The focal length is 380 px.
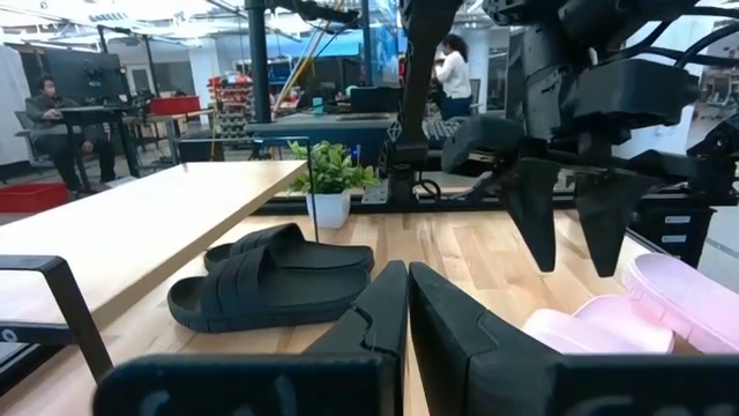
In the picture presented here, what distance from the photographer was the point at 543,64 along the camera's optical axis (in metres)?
0.260

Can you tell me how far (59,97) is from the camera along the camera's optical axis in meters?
3.274

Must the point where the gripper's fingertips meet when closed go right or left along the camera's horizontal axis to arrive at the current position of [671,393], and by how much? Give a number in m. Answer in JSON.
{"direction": "right", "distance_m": 0.019}

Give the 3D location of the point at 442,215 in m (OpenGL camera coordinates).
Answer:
(0.141, -0.007, -0.755)

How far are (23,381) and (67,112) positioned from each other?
394.9 cm

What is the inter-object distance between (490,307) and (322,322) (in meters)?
0.201

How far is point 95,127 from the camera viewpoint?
343.2cm

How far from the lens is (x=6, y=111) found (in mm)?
3448

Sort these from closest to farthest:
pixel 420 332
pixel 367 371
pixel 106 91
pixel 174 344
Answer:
pixel 367 371, pixel 420 332, pixel 174 344, pixel 106 91

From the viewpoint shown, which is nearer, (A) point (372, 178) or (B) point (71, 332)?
(B) point (71, 332)

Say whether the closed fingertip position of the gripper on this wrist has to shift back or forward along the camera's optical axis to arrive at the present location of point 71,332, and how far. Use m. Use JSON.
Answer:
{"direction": "forward", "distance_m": 0.072}

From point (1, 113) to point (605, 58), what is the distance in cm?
486.6

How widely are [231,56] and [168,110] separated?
89.6 centimetres

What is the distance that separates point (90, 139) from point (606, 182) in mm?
4287

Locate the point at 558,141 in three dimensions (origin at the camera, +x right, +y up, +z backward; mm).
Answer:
(125, 47, -251)

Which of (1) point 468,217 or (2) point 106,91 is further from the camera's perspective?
(2) point 106,91

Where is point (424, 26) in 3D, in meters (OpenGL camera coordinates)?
(0.079, 0.286, -0.573)

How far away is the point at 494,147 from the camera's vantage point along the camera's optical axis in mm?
249

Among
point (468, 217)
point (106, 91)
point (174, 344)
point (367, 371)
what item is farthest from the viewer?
point (106, 91)

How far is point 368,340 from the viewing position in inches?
2.42

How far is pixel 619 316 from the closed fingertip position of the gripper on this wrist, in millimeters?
334

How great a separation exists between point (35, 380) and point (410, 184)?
0.621m

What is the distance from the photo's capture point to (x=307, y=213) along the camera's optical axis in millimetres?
779

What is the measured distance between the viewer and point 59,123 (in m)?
3.309

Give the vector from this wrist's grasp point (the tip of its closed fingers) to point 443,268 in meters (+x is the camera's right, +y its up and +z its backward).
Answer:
(0.094, -0.064, -0.436)

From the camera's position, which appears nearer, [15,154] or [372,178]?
[372,178]

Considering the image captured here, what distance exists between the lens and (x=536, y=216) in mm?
268
